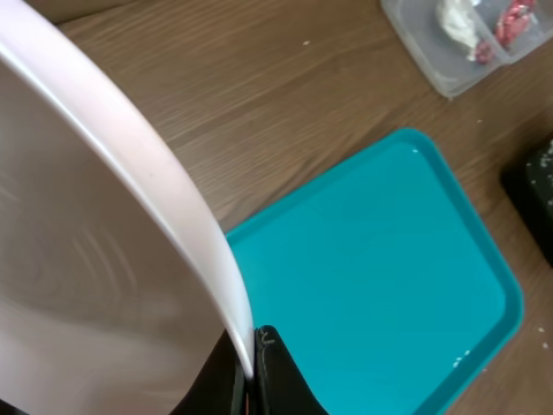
[request] What's the distance from my viewpoint to the surface at (x=522, y=128)?
[reply] 62.1 centimetres.
[request] How far is the surface at (x=280, y=157) from the surface at (x=234, y=394)?
[reply] 39.3 centimetres.
[request] Can you tell how far the surface at (x=294, y=143) is from the camera?
[reply] 45.5 centimetres.
[request] What's the z-distance of the surface at (x=448, y=170) from the camera?
[reply] 51.5 centimetres.
[request] I'd like the distance from the camera to the surface at (x=234, y=394).
[reply] 6.2 centimetres.
